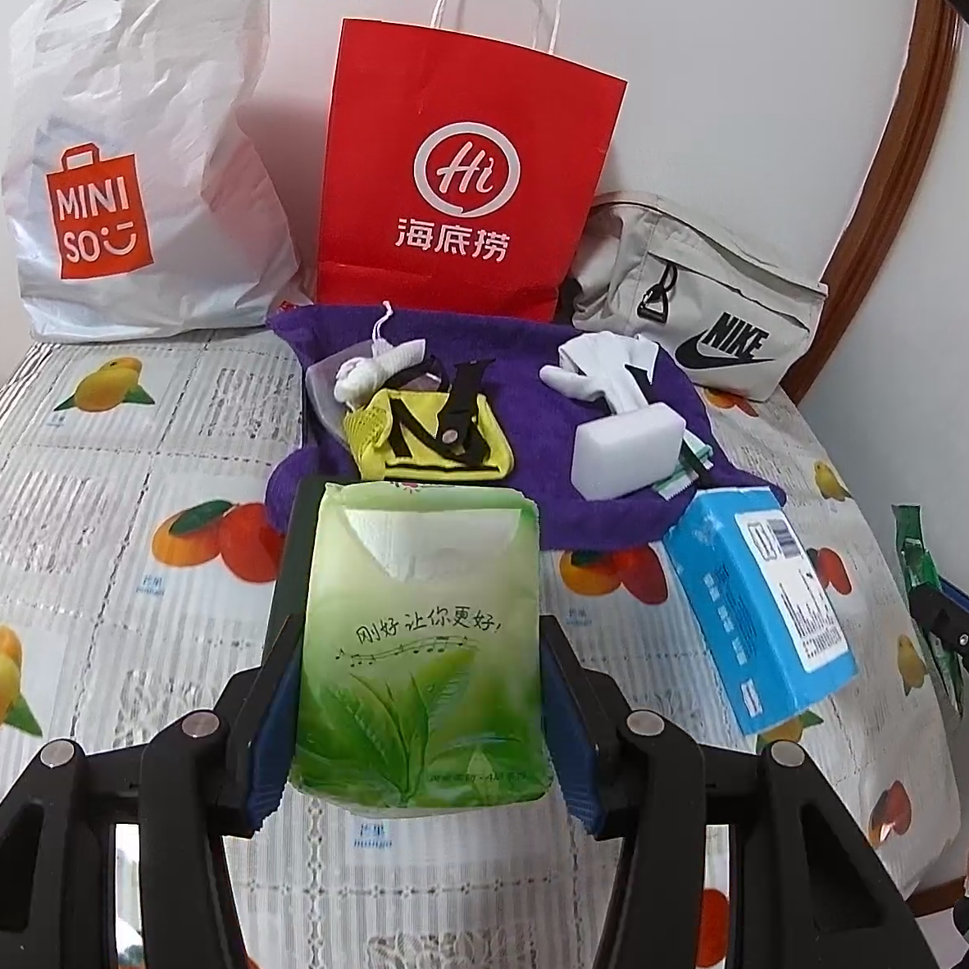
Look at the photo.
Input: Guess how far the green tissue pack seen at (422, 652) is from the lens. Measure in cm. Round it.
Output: ~10 cm
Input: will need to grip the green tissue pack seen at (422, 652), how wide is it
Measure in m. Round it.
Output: ~0.05 m
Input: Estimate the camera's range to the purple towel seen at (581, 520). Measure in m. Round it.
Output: ~0.29 m
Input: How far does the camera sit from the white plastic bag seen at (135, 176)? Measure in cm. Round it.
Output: ~24 cm
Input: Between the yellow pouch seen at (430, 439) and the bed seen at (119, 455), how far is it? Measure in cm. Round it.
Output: ~21 cm
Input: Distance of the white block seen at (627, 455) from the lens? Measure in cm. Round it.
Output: ~31 cm
